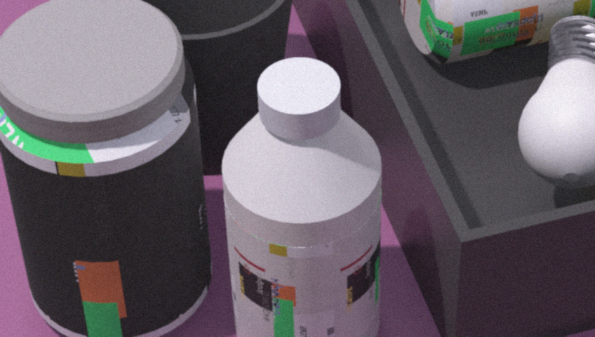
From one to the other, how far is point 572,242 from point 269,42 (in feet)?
0.51

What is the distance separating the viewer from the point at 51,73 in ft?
2.05

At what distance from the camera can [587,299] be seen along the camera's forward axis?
0.69 metres

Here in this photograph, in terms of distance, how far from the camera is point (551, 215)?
2.130 feet

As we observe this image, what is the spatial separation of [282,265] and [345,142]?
54mm

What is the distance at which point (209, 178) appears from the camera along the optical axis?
2.530ft

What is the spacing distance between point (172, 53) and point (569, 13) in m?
0.23

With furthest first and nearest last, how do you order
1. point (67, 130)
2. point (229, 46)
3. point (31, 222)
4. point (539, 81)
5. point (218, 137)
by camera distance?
1. point (539, 81)
2. point (218, 137)
3. point (229, 46)
4. point (31, 222)
5. point (67, 130)

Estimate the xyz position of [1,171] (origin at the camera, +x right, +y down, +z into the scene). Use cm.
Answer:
(-13.5, 0.1, 77.8)

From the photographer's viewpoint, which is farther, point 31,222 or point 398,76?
point 398,76

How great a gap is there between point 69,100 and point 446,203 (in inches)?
5.91

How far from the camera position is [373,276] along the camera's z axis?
673 mm

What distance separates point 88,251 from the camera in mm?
657

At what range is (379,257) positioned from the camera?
67.5 cm

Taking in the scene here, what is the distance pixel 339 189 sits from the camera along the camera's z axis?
626mm

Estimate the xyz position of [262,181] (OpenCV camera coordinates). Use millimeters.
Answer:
(-13, 5, 626)

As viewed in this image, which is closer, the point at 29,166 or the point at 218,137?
the point at 29,166
